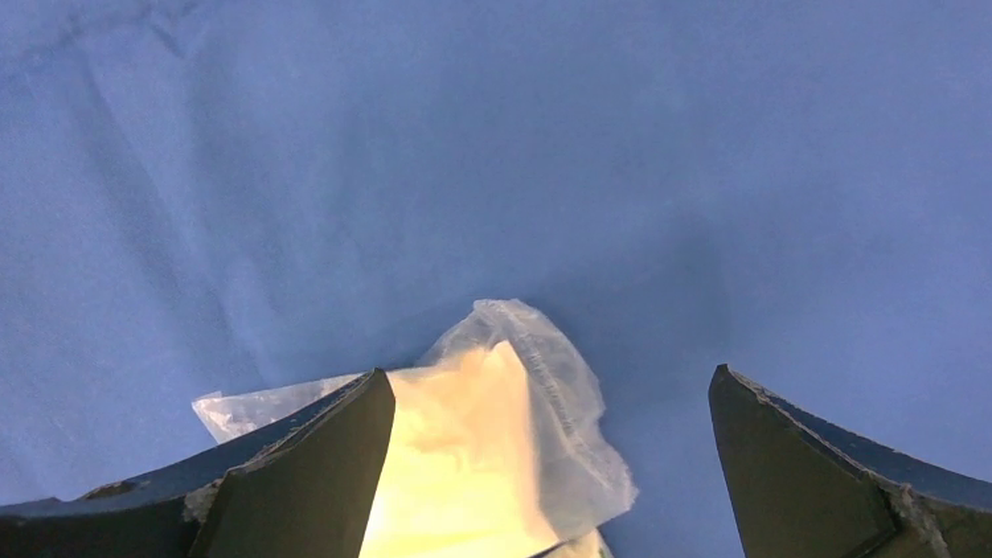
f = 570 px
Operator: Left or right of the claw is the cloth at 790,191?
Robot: right
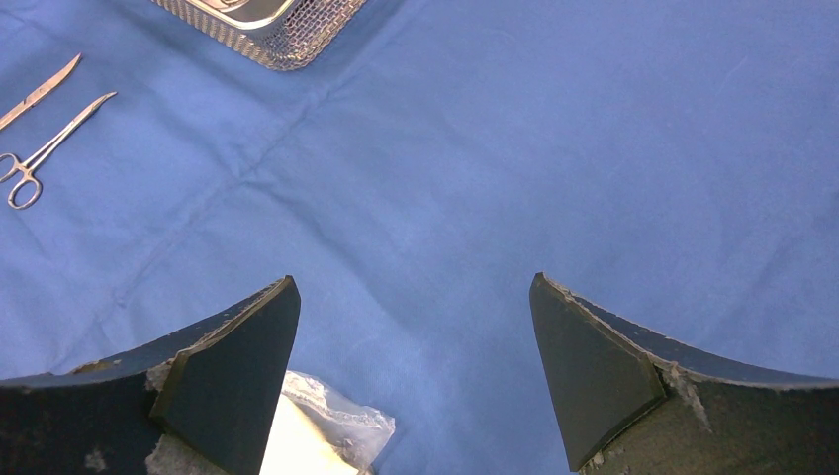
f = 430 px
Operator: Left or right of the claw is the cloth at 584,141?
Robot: right
